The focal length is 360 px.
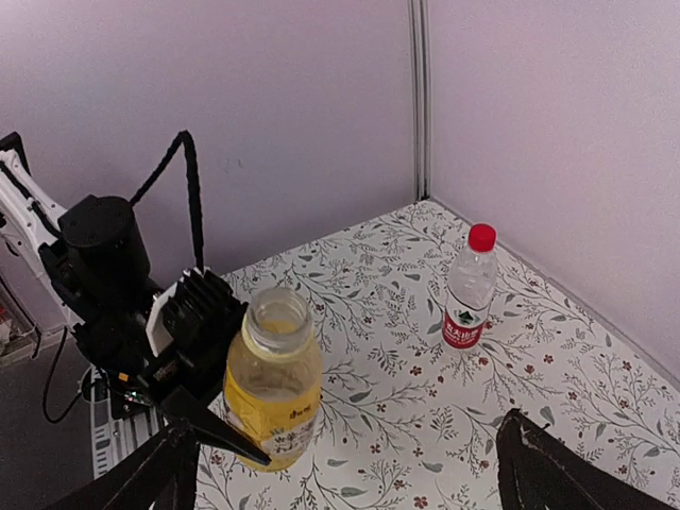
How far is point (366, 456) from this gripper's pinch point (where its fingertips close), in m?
0.381

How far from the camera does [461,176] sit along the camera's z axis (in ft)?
2.583

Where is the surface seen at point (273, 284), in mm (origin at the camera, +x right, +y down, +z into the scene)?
(-132, 61, 697)

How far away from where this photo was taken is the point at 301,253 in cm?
76.7

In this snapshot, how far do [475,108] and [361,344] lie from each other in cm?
51.4

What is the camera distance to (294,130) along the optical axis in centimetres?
71.1

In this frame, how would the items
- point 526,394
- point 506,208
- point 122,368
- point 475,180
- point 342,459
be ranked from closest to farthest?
1. point 342,459
2. point 526,394
3. point 122,368
4. point 506,208
5. point 475,180

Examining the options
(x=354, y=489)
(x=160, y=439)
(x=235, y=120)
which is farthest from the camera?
(x=235, y=120)

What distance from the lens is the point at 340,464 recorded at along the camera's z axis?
405 mm

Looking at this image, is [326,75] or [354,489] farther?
[326,75]

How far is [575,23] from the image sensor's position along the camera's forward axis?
392 mm

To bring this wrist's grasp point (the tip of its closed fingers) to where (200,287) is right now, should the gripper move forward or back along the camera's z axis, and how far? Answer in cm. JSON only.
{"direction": "forward", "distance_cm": 9.0}

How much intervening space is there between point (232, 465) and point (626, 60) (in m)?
0.779

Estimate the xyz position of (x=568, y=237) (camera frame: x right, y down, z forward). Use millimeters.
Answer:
(413, -28, 568)

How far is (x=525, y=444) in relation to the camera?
7.4 cm

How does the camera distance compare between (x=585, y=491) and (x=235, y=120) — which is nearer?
(x=585, y=491)

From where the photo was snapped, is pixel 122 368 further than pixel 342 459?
Yes

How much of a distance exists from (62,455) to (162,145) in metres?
0.579

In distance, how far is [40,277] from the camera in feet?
1.282

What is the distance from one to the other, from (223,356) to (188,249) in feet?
1.816

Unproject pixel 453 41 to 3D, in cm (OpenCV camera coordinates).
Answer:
(23.1, -43.5, 63.6)

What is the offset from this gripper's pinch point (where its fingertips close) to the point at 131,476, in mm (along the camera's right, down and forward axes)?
(-48, -3, -34)

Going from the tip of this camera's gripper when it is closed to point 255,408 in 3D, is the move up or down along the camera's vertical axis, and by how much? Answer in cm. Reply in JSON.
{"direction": "down", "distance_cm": 2.7}

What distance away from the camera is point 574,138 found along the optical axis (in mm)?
487

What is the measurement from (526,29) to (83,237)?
66.9cm

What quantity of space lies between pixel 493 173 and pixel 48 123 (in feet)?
2.848

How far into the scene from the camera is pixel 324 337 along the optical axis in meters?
0.580
